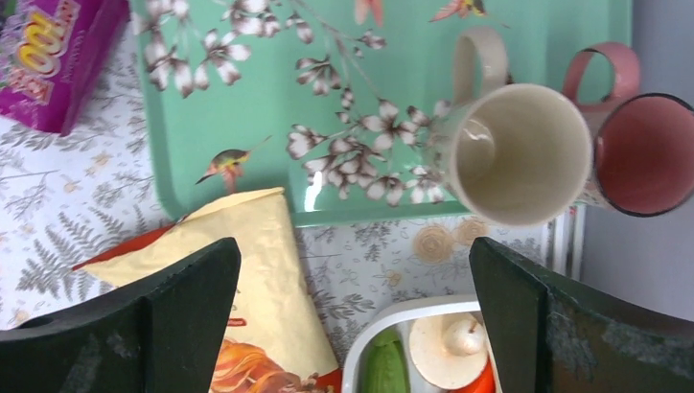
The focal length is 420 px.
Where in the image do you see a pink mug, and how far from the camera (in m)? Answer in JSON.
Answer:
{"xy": [651, 151], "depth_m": 0.313}

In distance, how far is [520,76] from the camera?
387 millimetres

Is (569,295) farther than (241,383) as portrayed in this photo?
No

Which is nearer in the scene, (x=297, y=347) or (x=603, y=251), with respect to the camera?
(x=297, y=347)

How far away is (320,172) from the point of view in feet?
1.300

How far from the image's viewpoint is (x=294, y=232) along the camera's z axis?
16.03 inches

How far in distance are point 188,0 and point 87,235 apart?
24.2 centimetres

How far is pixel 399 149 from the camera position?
39.5 cm

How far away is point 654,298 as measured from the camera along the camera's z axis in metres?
0.362

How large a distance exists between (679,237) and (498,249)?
1.034 ft

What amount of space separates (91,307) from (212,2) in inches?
14.00

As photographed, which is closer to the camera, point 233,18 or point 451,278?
point 233,18

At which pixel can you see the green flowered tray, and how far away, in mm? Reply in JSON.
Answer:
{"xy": [263, 104], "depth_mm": 387}

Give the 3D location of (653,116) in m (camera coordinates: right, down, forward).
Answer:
(0.224, -0.059, 0.295)

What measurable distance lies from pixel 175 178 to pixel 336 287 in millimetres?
187

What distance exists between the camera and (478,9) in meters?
0.379

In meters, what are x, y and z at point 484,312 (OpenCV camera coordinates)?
(0.045, 0.038, 0.135)

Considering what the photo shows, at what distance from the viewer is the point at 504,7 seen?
14.91 inches

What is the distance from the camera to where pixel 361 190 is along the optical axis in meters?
0.400

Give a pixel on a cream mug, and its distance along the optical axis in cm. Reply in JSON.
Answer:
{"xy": [519, 151], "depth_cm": 34.0}
